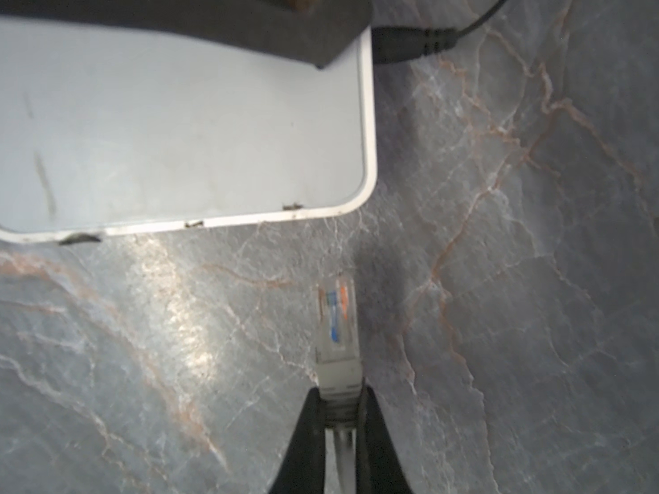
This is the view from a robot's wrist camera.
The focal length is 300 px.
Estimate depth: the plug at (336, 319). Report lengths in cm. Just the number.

8.2

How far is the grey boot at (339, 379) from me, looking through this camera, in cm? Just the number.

8.5

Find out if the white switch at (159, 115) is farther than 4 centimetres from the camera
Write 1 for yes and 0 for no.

1

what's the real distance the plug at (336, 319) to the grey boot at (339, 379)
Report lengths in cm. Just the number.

1.7

